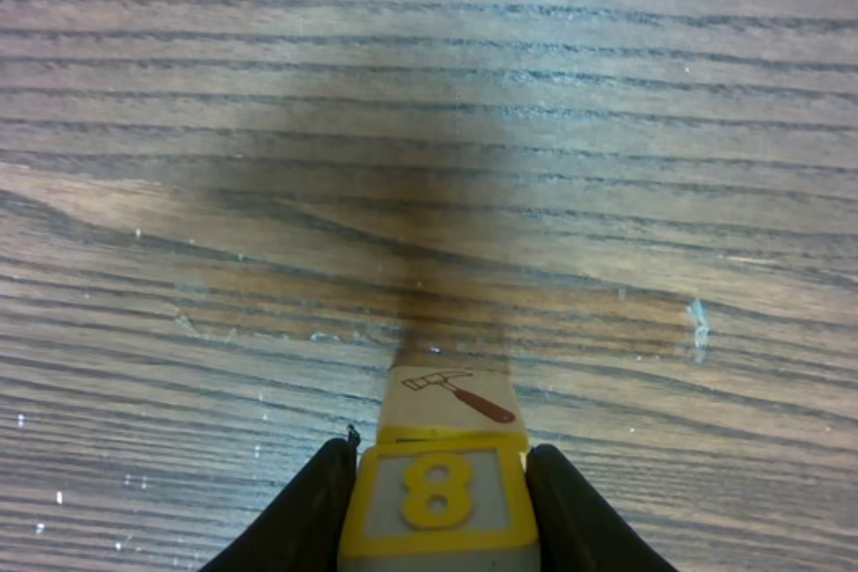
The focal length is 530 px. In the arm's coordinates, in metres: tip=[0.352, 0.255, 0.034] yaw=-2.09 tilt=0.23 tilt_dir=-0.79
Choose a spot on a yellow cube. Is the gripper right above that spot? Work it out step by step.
Yellow cube: at (440, 507)
Spot straight below the gripper: (454, 470)
Error right in the picture ≈ -0.003 m
Error up in the picture ≈ 0.005 m (as if seen from straight overhead; perspective puts the point's pixel below the landing spot)
Picture right, in the arm's axes = (cos(yaw), sin(yaw)) = (cos(-2.09), sin(-2.09)) = (-0.496, -0.868)
Picture up, in the arm's axes = (-sin(yaw), cos(yaw)) = (0.868, -0.496)
Move = error right × picture right + error up × picture up = -0.003 × (-0.496, -0.868) + 0.005 × (0.868, -0.496) = (0.006, 0.000) m
Target = tip + move = (0.352, 0.255) + (0.006, 0.000) = (0.358, 0.255) m
Length of the move = √(0.006² + 0.000²) = 0.006 m
Lined up (within 0.02 m)? 0.006 < 0.02, so yes
